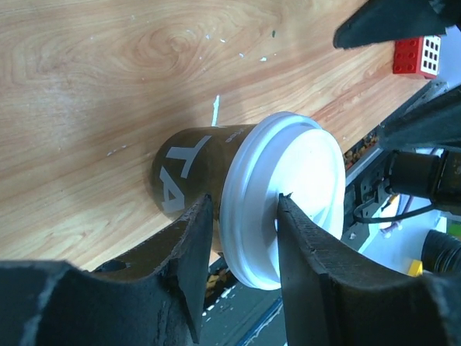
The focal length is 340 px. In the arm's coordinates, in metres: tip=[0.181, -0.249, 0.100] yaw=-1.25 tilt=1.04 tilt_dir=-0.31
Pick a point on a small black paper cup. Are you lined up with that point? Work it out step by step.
Small black paper cup: at (188, 163)
Going straight down, the gripper lands at: (175, 184)
Offset right in the image ≈ 0.005 m
Offset up in the image ≈ 0.012 m
Image right, in the arm's axes = (cos(yaw), sin(yaw)) = (cos(-1.25), sin(-1.25)) = (0.315, -0.949)
Image up, in the arm's axes = (-sin(yaw), cos(yaw)) = (0.949, 0.315)
Move = offset right · image right + offset up · image up = 0.005 · (0.315, -0.949) + 0.012 · (0.949, 0.315) = (0.013, -0.001) m
New position = tip + move = (0.181, -0.249) + (0.013, -0.001) = (0.194, -0.250) m
Distance to move = √(0.013² + (-0.001)²) = 0.013 m
Lined up (within 0.02 m)? 0.013 < 0.02, so yes
